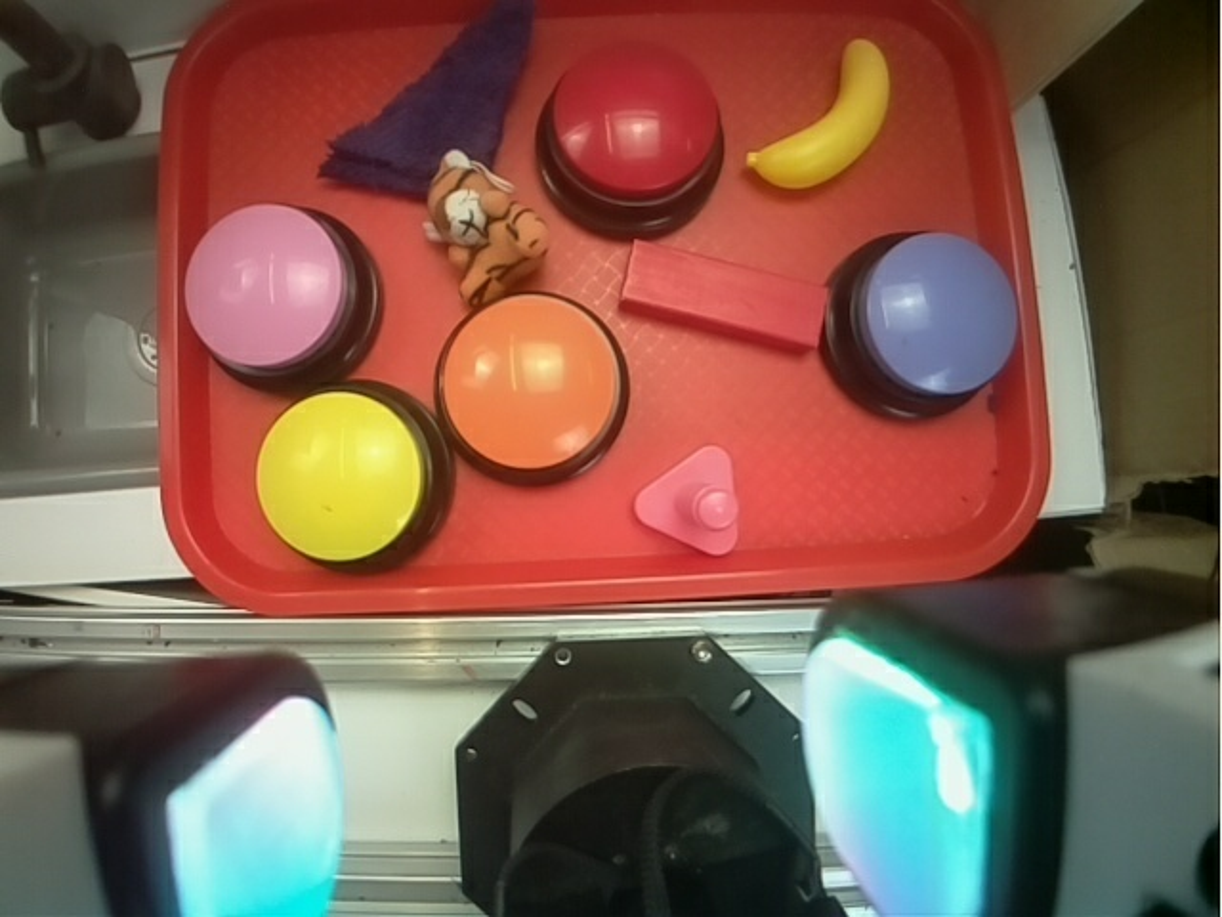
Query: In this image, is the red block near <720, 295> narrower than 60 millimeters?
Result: Yep.
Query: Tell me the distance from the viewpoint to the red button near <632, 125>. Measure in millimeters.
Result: The red button near <632, 125> sits about 265 millimeters away.
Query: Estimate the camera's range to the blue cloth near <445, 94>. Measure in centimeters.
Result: Maybe 28.9 centimeters.
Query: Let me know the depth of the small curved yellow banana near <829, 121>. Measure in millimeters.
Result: Looks like 284 millimeters.
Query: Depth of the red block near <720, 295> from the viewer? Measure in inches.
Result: Roughly 11.3 inches from the viewpoint.
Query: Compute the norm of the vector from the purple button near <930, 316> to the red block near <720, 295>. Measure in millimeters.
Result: Estimated: 91 millimeters.
